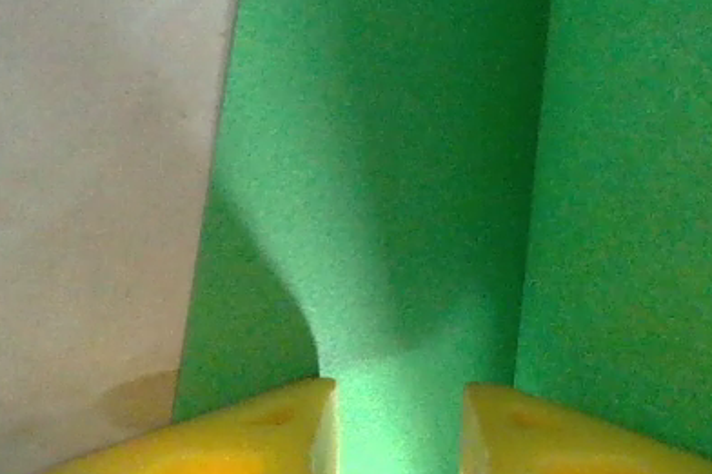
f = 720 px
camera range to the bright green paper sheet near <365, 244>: 0.082 meters
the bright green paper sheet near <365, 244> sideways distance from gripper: left 0.004 meters
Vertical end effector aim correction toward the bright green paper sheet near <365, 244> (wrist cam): up
